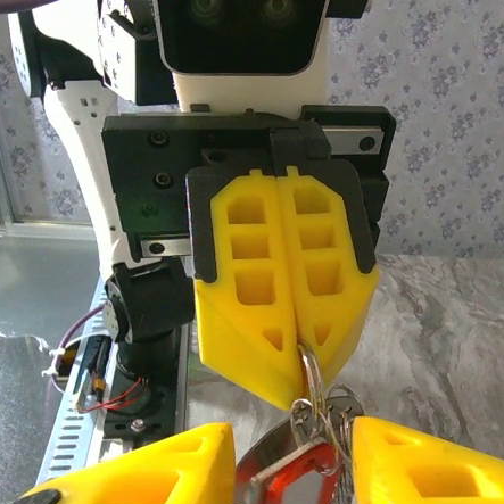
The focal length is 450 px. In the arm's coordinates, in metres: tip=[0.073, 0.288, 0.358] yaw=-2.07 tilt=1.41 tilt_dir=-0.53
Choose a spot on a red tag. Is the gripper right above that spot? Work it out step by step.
Red tag: pixel (299, 494)
Going straight down, the gripper lands at: (286, 469)
Gap right in the image ≈ 0.004 m
Gap up in the image ≈ -0.001 m
Image right, in the arm's axes = (cos(yaw), sin(yaw)) = (cos(-2.07), sin(-2.07)) = (-0.479, -0.878)
Image up, in the arm's axes = (-sin(yaw), cos(yaw)) = (0.878, -0.479)
Move = gap right × image right + gap up × image up = 0.004 × (-0.479, -0.878) + (-0.001) × (0.878, -0.479) = (-0.003, -0.003) m
Goal = tip + move = (0.073, 0.288) + (-0.003, -0.003) = (0.070, 0.285) m
Length of the move = √((-0.003)² + (-0.003)²) = 0.004 m
Lined up (within 0.02 m)? 0.004 < 0.02, so yes
